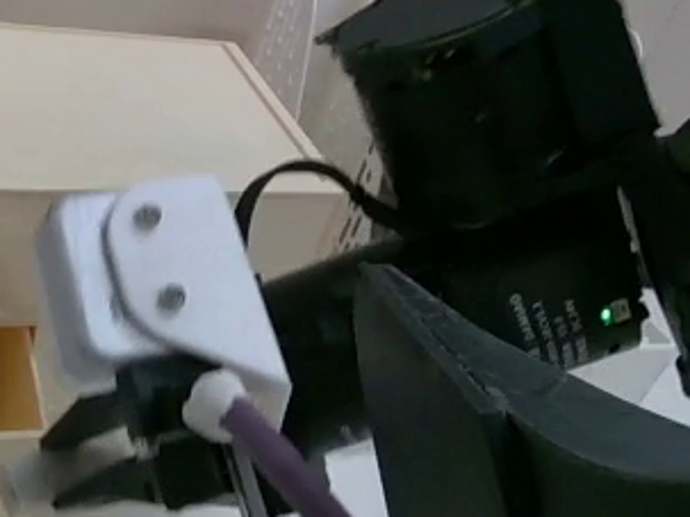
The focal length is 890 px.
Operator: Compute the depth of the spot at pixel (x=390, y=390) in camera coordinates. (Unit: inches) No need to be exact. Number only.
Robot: 5
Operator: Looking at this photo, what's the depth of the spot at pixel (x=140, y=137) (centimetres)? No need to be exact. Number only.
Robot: 44
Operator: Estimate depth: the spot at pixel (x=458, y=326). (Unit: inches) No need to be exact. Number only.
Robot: 4
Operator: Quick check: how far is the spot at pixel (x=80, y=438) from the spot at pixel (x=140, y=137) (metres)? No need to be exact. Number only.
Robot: 0.18
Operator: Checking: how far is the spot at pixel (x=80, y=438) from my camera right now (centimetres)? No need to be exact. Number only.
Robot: 31
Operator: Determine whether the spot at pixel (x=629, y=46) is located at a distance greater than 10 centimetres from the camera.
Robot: Yes
